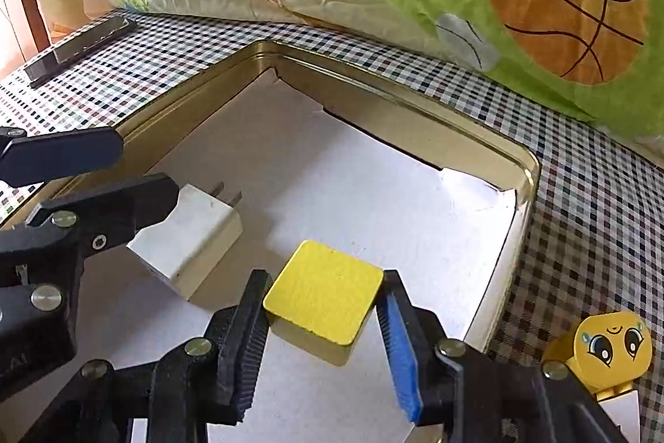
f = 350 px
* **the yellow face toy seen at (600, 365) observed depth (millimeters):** 109
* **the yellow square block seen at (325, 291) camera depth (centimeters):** 10.2
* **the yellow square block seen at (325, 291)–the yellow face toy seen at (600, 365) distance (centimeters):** 13.6
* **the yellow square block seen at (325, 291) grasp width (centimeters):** 2.9
